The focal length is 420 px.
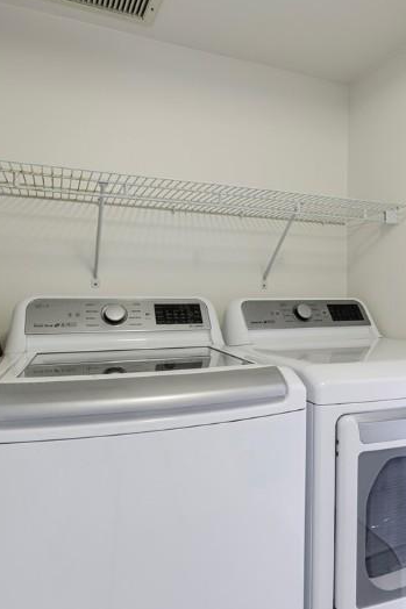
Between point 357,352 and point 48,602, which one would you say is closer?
point 48,602

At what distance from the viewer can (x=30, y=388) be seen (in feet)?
3.15

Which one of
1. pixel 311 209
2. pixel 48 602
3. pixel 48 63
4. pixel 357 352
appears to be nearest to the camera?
pixel 48 602

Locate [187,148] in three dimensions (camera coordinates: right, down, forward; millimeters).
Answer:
(-70, -758, 2003)

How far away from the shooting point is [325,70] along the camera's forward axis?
215 centimetres

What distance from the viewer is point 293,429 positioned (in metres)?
1.10

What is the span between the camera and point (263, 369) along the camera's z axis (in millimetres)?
1135

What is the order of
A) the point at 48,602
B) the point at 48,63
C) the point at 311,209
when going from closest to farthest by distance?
the point at 48,602, the point at 48,63, the point at 311,209

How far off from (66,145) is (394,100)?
155cm

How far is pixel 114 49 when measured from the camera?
188 centimetres

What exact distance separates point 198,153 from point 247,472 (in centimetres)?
151

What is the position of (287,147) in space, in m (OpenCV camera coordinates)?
(0.46, -0.85, 2.19)

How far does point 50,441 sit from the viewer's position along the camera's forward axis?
36.3 inches

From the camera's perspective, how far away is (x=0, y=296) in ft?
5.80

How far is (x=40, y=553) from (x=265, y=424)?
0.57 m

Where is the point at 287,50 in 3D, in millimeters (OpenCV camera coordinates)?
(419, -1251, 1991)

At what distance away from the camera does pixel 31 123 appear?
177 centimetres

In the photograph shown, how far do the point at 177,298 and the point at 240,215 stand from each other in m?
0.58

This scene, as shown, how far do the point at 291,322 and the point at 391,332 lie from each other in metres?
0.52

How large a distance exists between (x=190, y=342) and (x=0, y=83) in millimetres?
1305

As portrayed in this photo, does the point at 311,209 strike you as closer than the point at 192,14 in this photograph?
No

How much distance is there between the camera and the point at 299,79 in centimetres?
220
